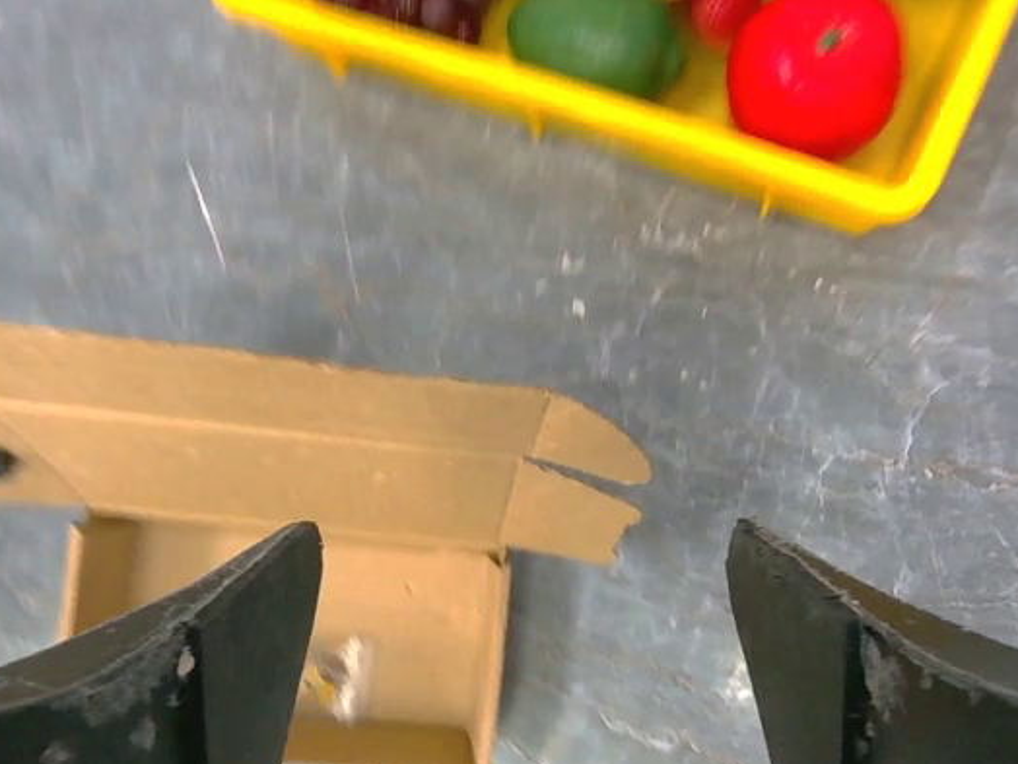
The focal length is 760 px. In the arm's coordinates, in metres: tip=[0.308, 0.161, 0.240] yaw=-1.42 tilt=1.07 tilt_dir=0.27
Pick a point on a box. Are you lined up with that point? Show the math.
Box: at (960, 35)
Going straight down, the gripper lands at: (613, 561)
Offset right in the picture: about 0.155 m
Offset up in the picture: about 0.220 m
Picture right, in the arm's axes = (cos(yaw), sin(yaw)) = (cos(-1.42), sin(-1.42)) = (0.150, -0.989)
Picture up, in the arm's axes = (-sin(yaw), cos(yaw)) = (0.989, 0.150)
Move = offset right * picture right + offset up * picture up = 0.155 * (0.150, -0.989) + 0.220 * (0.989, 0.150) = (0.241, -0.120) m
Target = tip + move = (0.308, 0.161) + (0.241, -0.120) = (0.549, 0.041) m
Length of the move = sqrt(0.241^2 + (-0.120)^2) = 0.269 m
Lined up (within 0.02 m)? 0.269 >= 0.02, so no
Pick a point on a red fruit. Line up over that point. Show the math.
Red fruit: at (814, 65)
Going straight down, the gripper lands at: (613, 561)
Offset right in the picture: about 0.091 m
Offset up in the picture: about 0.200 m
Picture right, in the arm's axes = (cos(yaw), sin(yaw)) = (cos(-1.42), sin(-1.42)) = (0.150, -0.989)
Picture up, in the arm's axes = (-sin(yaw), cos(yaw)) = (0.989, 0.150)
Move = offset right * picture right + offset up * picture up = 0.091 * (0.150, -0.989) + 0.200 * (0.989, 0.150) = (0.211, -0.060) m
Target = tip + move = (0.308, 0.161) + (0.211, -0.060) = (0.519, 0.101) m
Length of the move = sqrt(0.211^2 + (-0.060)^2) = 0.219 m
Lined up before moving (within 0.02 m)? 0.219 >= 0.02, so no
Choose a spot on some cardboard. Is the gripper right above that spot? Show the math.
Cardboard: at (193, 450)
Going straight down, the gripper lands at: (613, 561)
Offset right in the picture: about -0.129 m
Offset up in the picture: about 0.037 m
Picture right, in the arm's axes = (cos(yaw), sin(yaw)) = (cos(-1.42), sin(-1.42)) = (0.150, -0.989)
Picture up, in the arm's axes = (-sin(yaw), cos(yaw)) = (0.989, 0.150)
Move = offset right * picture right + offset up * picture up = -0.129 * (0.150, -0.989) + 0.037 * (0.989, 0.150) = (0.017, 0.133) m
Target = tip + move = (0.308, 0.161) + (0.017, 0.133) = (0.325, 0.294) m
Length of the move = sqrt(0.017^2 + 0.133^2) = 0.134 m
Lined up (within 0.02 m)? 0.134 >= 0.02, so no
